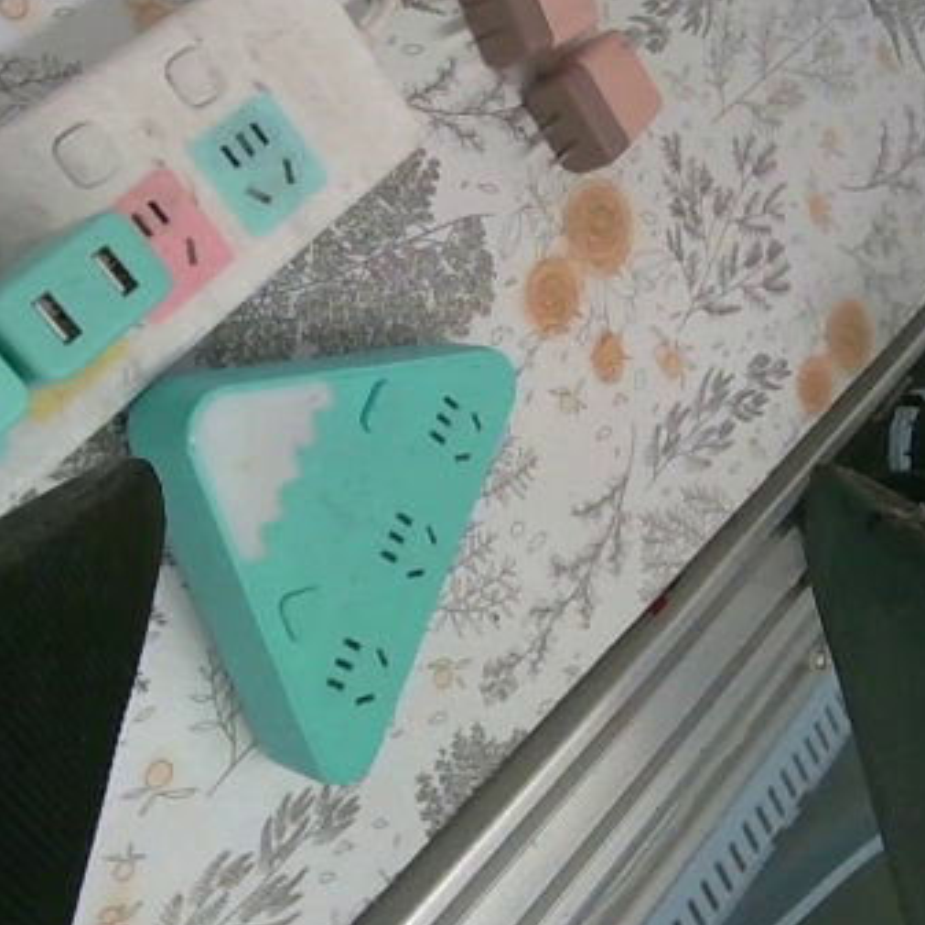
<question>Seen from the camera, in which direction would pushing the teal triangular socket block @ (325,481) sideways never bring it nearer to the teal plug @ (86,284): right or left?</question>
<answer>Right.</answer>
<question>For someone standing behind the camera and looking the same way, is the teal plug to their left or right?</question>
<answer>Left.</answer>
<question>If the photo were a map with north at the top, would the teal plug be north of the teal triangular socket block @ (325,481)?</question>
<answer>Yes.</answer>
<question>Ranked by vertical place in the image, with rank 1 nearest the top edge, which of the teal plug or the teal triangular socket block @ (325,481) has the higher-numbered rank?</question>
<answer>The teal triangular socket block.</answer>
